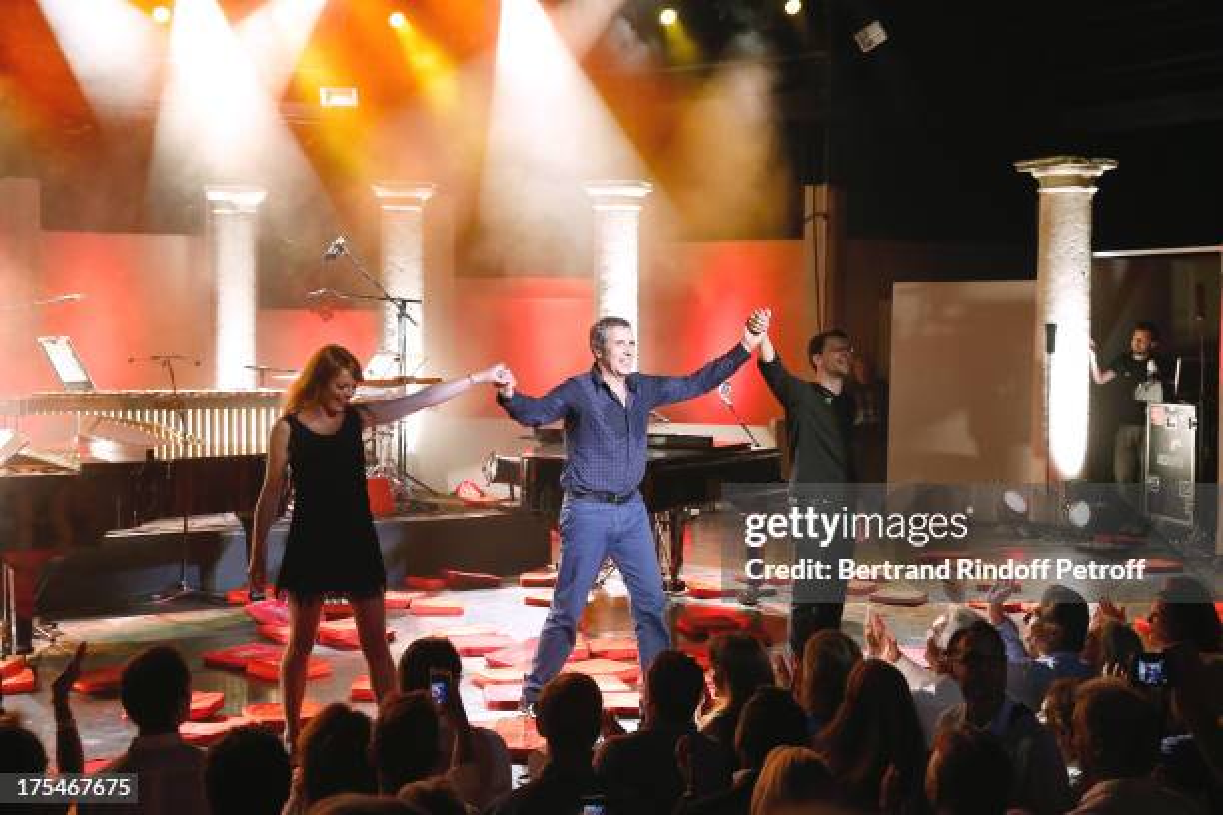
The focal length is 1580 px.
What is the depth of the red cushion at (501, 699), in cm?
725.4
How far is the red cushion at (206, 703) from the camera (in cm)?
707.4
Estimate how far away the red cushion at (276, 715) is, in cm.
697.7
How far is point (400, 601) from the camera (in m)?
10.152
